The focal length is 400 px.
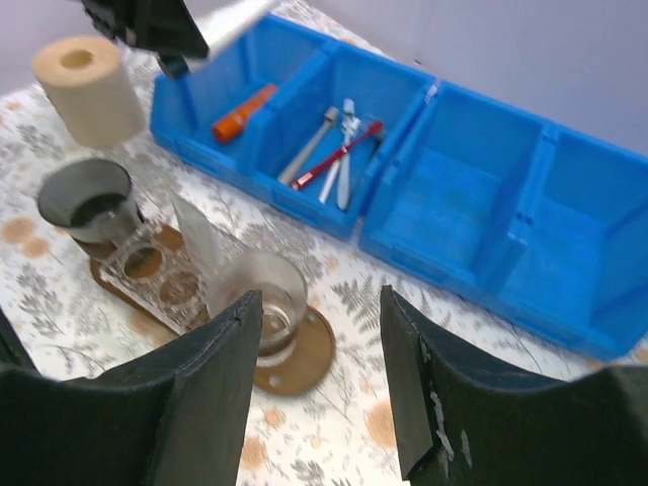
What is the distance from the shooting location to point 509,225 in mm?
409

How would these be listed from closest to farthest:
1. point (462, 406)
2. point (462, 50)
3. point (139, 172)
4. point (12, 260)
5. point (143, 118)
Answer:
1. point (462, 406)
2. point (12, 260)
3. point (139, 172)
4. point (143, 118)
5. point (462, 50)

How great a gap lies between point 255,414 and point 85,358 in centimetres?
19.3

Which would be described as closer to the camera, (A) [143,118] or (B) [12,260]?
(B) [12,260]

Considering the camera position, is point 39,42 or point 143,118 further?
point 39,42

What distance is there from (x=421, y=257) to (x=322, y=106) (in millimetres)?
284

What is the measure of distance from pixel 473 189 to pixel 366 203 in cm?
19.8

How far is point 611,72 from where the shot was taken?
517 millimetres

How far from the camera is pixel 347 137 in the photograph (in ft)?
1.928

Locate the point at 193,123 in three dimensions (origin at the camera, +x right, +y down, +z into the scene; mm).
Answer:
(-192, -183, 582)

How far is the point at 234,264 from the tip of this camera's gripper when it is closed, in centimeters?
20.9

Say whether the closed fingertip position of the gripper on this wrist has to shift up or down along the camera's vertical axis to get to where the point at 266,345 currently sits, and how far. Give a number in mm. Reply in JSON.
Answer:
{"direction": "down", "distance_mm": 65}

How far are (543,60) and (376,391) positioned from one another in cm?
51.7

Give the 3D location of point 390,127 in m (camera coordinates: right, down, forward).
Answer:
(0.099, -0.182, 0.599)

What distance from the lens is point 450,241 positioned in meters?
0.524

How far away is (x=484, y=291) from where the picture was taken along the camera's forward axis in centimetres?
43.3

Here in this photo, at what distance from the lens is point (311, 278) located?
1.599ft

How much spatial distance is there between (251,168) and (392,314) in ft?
1.301

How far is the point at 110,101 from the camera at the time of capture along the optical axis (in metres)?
0.524

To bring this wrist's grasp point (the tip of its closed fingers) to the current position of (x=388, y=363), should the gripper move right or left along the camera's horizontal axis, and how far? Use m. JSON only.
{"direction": "right", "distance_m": 0.022}

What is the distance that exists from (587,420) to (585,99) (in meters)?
0.664

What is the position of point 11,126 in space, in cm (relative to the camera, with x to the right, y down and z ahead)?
(-46.4, -18.0, 58.3)

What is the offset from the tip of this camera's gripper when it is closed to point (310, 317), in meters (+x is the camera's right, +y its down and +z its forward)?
(-0.014, 0.057, 0.284)

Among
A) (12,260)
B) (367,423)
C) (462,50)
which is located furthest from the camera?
(462,50)

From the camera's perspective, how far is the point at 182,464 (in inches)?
2.75

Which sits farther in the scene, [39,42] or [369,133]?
[39,42]

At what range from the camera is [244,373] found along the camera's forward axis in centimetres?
11.4
